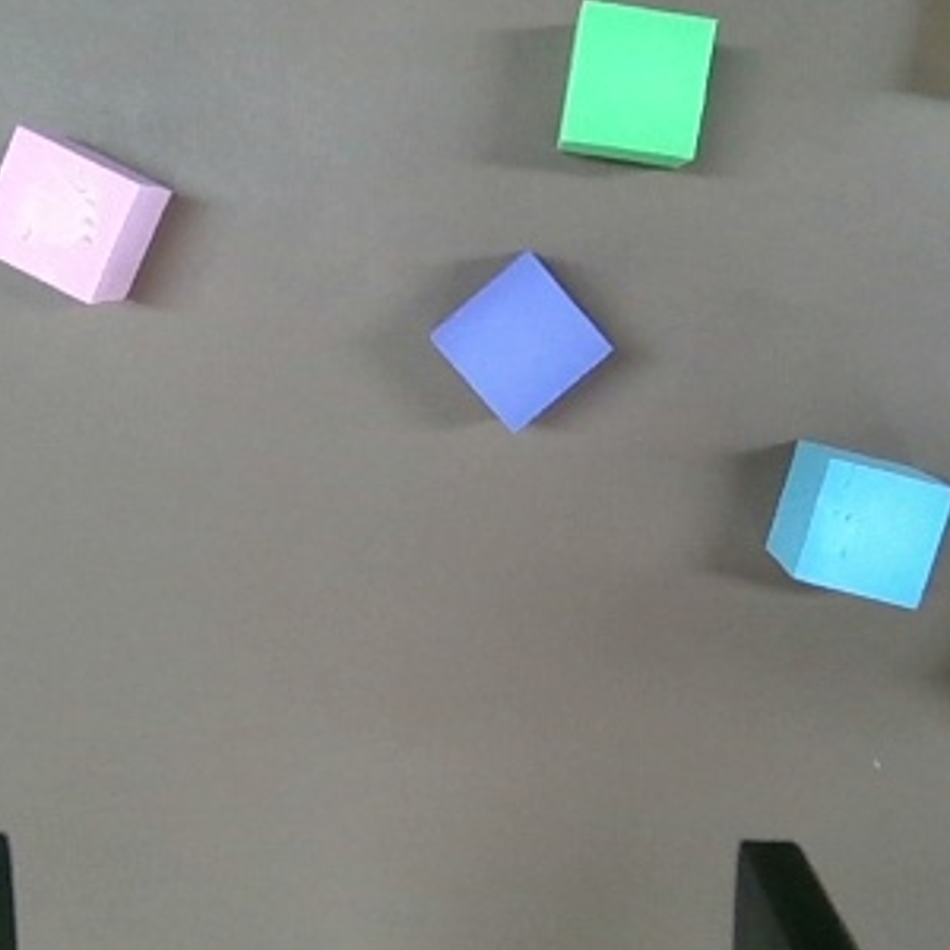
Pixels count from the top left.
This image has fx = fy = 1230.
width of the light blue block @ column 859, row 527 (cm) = 7.5
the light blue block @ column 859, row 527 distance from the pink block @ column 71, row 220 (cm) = 38.9
